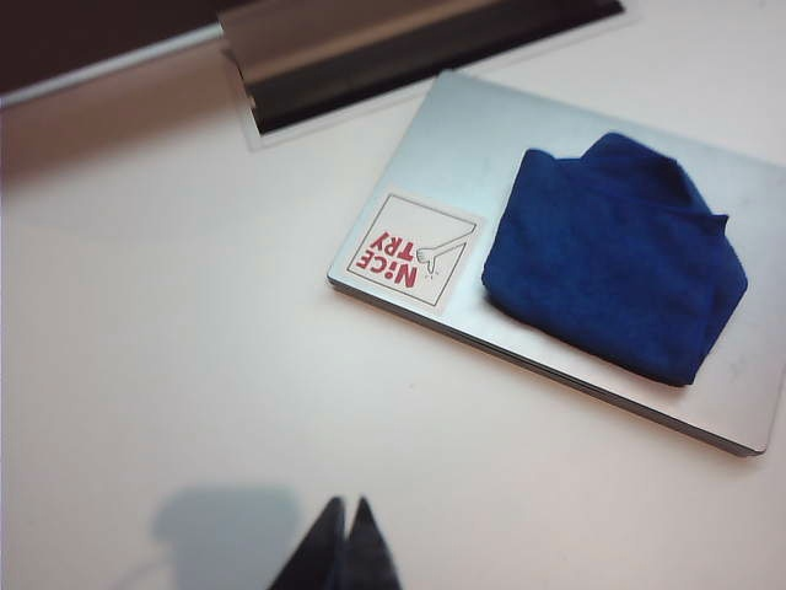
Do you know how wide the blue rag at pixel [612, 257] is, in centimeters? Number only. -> 16.7
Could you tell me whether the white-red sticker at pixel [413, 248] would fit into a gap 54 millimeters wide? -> No.
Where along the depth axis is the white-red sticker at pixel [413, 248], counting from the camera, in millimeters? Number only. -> 438
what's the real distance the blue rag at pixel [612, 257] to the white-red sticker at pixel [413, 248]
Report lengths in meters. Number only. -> 0.147
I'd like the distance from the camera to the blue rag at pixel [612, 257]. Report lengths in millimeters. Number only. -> 399
